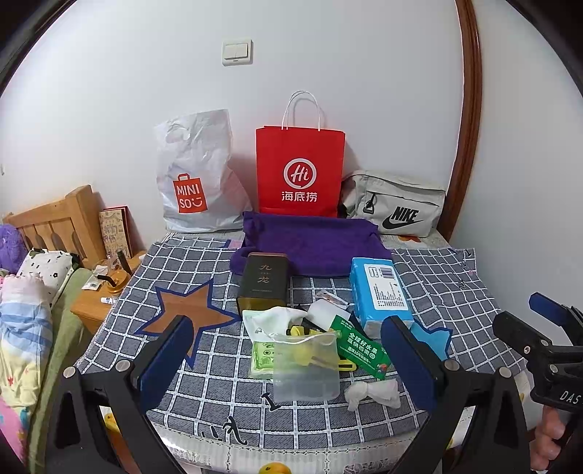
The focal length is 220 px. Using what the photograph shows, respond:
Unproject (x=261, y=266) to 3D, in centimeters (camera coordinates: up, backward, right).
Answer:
(-2.4, -39.8, -4.7)

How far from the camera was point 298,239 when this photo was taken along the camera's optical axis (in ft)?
1.911

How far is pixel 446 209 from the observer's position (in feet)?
2.366

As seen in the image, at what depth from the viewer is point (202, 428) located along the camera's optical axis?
8.16 inches

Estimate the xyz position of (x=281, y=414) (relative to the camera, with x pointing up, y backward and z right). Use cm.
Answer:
(-21.5, -24.2, -0.8)

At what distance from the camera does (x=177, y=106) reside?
20.82 inches

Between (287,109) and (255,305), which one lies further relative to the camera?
(287,109)

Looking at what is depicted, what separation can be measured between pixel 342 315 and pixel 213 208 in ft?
1.292

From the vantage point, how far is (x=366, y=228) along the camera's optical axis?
0.591 meters

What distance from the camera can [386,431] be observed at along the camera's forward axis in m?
0.210

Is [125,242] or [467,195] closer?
[467,195]

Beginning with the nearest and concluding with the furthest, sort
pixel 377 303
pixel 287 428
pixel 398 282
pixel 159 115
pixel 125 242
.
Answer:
pixel 287 428 → pixel 377 303 → pixel 398 282 → pixel 159 115 → pixel 125 242

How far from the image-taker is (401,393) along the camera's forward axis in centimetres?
25.9

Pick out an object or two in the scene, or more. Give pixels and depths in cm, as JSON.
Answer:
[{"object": "folded purple towel", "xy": [313, 245], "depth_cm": 56.5}, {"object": "translucent drawstring pouch", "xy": [305, 368], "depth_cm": 25.8}, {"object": "dark tin", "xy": [263, 281], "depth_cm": 36.8}, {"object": "red paper bag", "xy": [300, 170], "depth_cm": 55.6}]

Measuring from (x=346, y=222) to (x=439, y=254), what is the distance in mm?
310

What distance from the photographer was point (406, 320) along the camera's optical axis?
12.37 inches

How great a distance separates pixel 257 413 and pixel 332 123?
0.717 m

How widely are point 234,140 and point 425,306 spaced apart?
677mm
